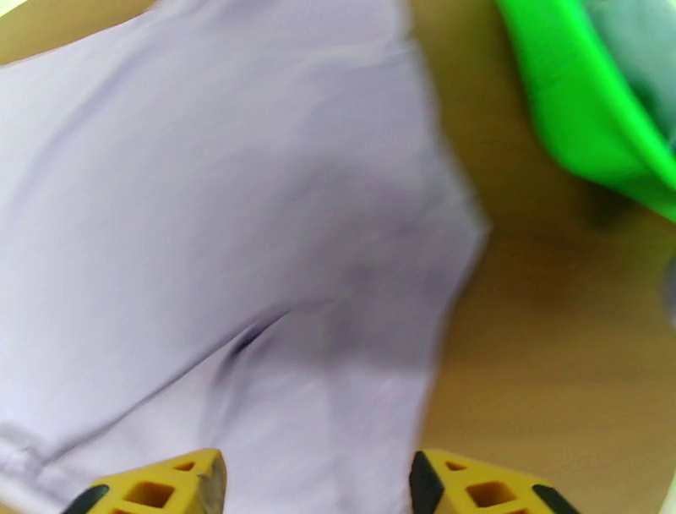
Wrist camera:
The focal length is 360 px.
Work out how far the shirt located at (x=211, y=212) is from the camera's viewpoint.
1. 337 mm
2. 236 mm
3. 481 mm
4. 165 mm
4. 165 mm
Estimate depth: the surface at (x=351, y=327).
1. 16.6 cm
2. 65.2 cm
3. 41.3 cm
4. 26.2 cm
1. 16.6 cm
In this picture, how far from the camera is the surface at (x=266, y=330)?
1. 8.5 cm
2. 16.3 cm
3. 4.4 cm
2. 16.3 cm
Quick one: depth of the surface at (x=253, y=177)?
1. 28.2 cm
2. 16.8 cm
2. 16.8 cm
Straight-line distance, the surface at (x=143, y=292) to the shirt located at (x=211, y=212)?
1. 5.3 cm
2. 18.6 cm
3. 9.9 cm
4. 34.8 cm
1. 5.3 cm
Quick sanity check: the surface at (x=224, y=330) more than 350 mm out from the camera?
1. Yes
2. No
2. No
